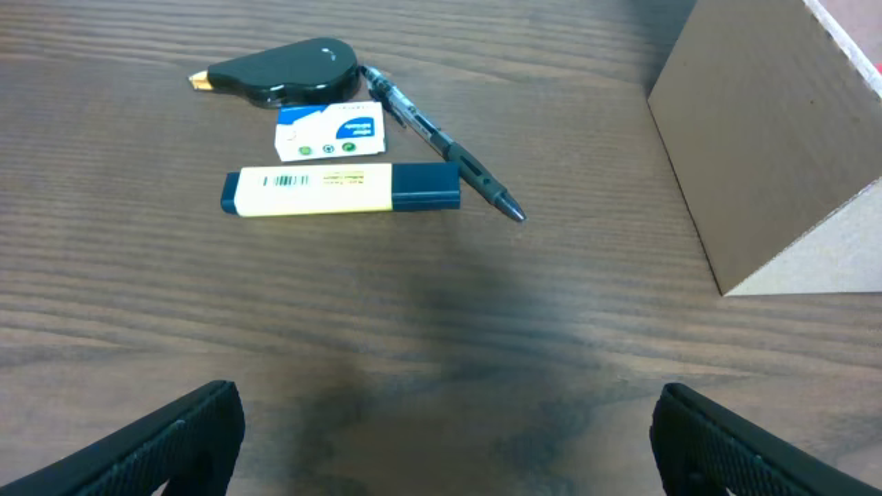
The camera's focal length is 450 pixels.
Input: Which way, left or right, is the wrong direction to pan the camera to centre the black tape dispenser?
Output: right
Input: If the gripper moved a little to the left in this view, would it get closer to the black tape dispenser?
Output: yes
